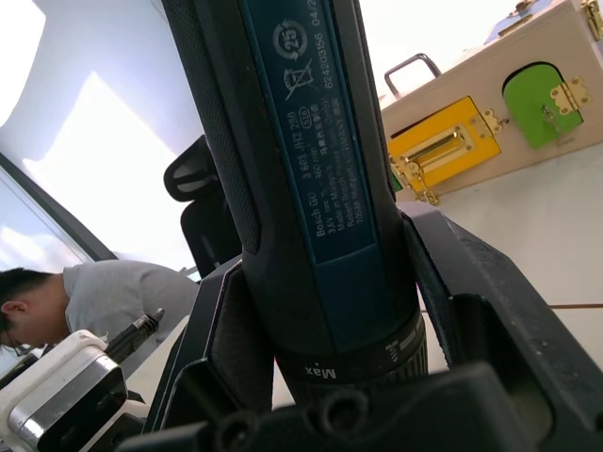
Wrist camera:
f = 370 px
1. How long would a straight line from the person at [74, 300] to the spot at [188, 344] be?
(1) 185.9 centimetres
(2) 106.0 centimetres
2
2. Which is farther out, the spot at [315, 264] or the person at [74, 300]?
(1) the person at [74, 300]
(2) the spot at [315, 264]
1
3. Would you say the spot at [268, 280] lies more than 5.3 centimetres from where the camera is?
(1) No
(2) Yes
2
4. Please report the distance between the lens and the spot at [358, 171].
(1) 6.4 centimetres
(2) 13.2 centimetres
1
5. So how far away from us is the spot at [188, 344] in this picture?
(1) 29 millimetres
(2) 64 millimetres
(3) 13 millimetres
2
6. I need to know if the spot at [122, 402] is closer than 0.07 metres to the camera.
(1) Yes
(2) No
2
